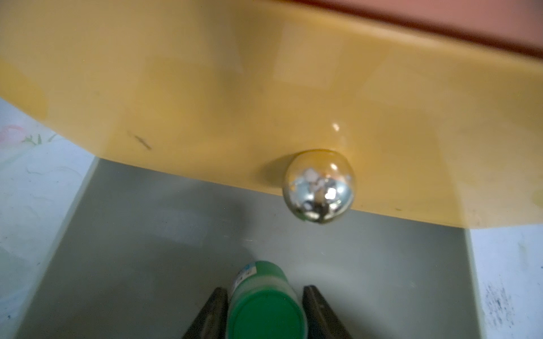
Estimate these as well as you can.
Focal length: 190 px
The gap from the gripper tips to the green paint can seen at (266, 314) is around 0.8 in.
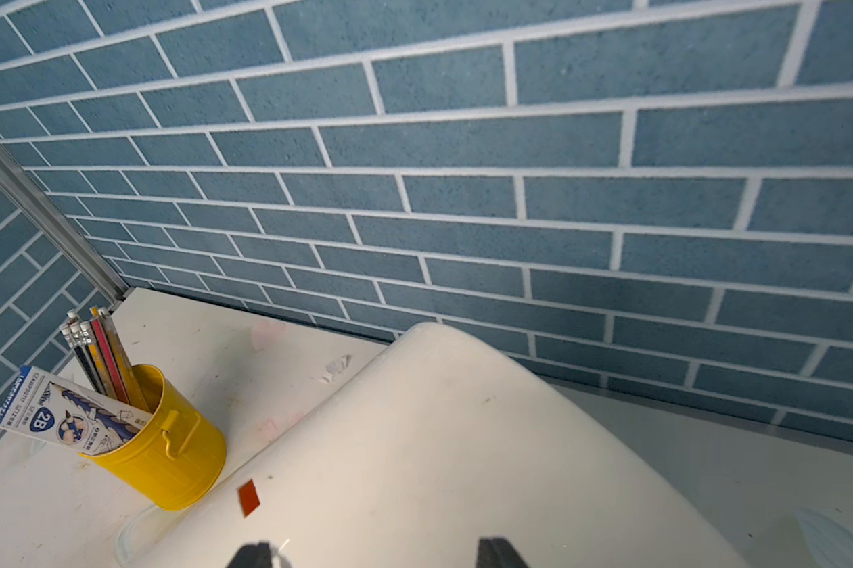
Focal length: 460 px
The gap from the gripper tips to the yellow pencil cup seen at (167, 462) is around 15.3 in.
